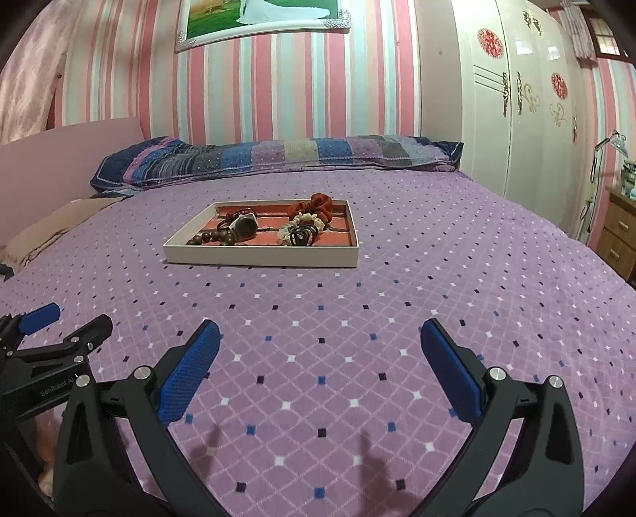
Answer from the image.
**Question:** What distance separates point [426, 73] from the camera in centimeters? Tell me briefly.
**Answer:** Roughly 130.3 centimetres.

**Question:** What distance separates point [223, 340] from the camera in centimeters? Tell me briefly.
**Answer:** Roughly 23.1 centimetres.

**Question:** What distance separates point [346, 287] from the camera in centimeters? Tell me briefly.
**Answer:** Roughly 32.2 centimetres.

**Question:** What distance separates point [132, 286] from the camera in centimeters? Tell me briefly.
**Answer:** Roughly 31.2 centimetres.

